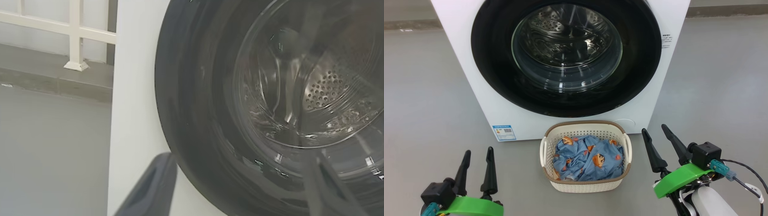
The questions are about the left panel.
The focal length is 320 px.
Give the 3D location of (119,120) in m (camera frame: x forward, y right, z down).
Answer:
(0.436, -0.092, 0.016)

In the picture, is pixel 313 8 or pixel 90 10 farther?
pixel 90 10

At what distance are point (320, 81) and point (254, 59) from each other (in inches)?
4.26

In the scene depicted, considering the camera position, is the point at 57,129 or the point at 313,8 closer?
the point at 313,8

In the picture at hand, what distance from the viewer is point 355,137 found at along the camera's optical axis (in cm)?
46.0

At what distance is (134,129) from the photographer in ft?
1.443

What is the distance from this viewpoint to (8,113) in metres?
1.069

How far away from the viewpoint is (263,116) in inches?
17.92

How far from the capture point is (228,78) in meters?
0.404

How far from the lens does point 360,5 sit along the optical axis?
35.5cm

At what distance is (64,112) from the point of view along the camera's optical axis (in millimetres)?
1105

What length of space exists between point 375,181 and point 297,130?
0.133m

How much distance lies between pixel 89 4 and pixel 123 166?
0.783 m

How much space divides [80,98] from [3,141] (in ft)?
0.926

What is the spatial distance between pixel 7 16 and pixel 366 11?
1.127 m

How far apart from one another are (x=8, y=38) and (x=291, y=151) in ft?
3.780

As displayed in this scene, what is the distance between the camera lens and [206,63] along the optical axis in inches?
14.93

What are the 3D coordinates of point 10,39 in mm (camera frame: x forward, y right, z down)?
(1234, -641, -248)

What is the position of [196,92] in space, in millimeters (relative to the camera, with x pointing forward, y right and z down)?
(391, 7, -19)

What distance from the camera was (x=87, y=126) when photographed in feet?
3.427

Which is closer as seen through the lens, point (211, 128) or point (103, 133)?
point (211, 128)
